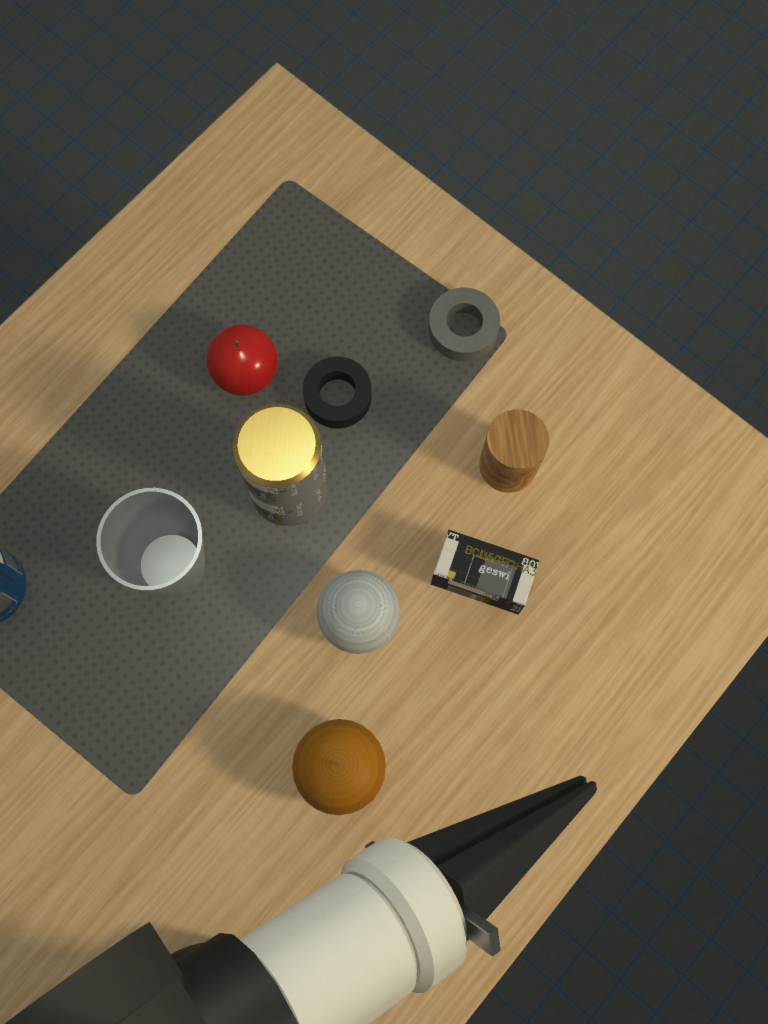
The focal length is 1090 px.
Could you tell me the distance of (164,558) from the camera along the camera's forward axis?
0.909 meters

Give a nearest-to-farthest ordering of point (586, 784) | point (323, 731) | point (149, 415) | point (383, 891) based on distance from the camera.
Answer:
point (383, 891), point (586, 784), point (323, 731), point (149, 415)

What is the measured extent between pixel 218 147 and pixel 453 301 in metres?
0.273

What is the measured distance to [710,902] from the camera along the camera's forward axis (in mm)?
1423

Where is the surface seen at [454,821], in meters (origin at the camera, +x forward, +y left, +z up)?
(0.859, -0.056, -0.244)

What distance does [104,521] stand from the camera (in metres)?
0.826

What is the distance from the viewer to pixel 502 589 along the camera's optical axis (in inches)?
34.01

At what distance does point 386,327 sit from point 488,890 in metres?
0.562

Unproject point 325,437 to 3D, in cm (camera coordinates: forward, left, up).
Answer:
(94.2, 5.1, 6.4)

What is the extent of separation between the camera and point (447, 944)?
50.0 cm

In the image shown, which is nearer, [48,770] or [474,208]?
[48,770]

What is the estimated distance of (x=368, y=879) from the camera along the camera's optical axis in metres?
0.509

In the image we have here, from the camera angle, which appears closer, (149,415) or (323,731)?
(323,731)

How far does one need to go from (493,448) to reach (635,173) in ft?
3.324

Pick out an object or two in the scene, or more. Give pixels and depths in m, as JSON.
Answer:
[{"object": "box", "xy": [484, 572], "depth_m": 0.867}]

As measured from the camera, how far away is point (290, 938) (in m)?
0.479

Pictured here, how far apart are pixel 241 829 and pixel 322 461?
0.296 m

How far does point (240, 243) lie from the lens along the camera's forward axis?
39.00 inches
